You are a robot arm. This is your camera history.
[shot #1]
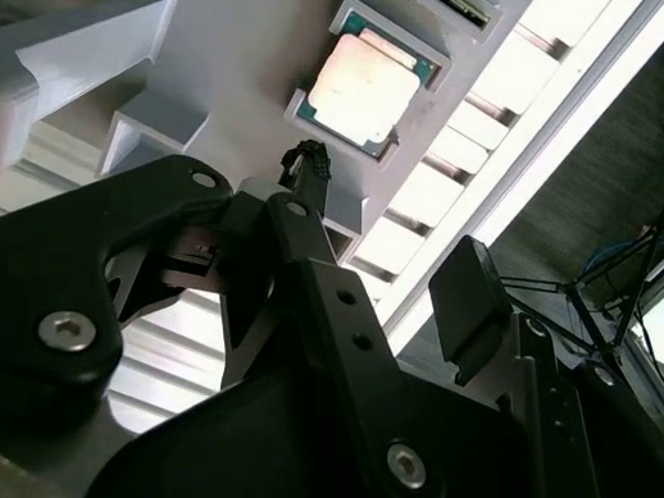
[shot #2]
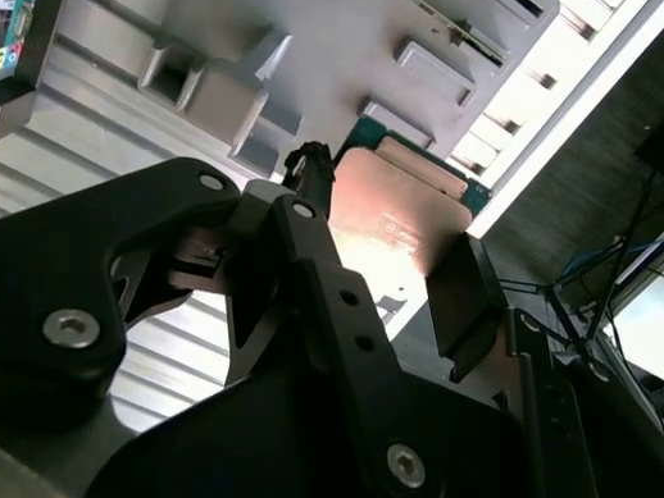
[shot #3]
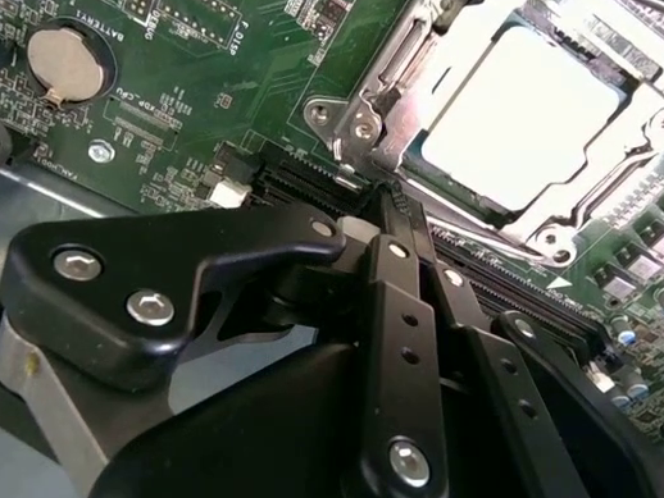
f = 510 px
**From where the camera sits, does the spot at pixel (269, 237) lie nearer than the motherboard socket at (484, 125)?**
yes

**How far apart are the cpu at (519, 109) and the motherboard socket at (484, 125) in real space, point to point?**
0.4 inches

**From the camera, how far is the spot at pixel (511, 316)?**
4.7 inches

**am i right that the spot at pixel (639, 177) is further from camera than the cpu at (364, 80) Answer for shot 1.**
yes

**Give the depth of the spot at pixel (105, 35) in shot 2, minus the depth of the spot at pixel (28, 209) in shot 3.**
7.5 inches

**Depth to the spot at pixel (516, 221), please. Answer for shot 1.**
48.9 inches

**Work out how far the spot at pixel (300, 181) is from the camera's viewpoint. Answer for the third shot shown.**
6.1 inches

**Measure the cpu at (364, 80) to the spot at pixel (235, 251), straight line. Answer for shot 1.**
6.0 inches

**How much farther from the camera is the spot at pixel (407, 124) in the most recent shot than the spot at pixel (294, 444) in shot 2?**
2.8 inches

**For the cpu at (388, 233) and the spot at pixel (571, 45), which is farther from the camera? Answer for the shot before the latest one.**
the spot at pixel (571, 45)

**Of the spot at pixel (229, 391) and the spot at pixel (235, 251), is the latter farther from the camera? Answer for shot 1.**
yes

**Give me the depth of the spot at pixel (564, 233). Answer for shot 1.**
49.4 inches

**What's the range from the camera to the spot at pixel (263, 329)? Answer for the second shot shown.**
4.0 inches

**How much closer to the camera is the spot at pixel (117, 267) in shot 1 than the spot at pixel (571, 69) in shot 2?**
10.2 inches

